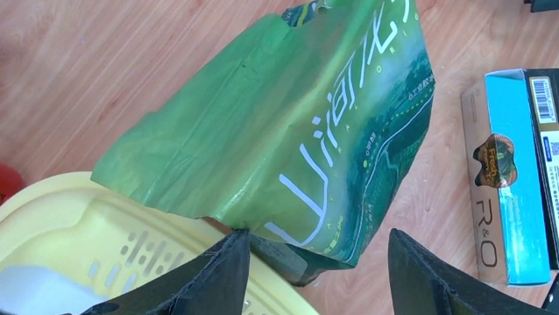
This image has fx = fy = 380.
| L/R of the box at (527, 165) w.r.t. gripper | right |
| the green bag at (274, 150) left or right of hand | left |
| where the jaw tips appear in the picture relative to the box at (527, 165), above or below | below |
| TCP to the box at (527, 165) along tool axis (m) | 0.15 |
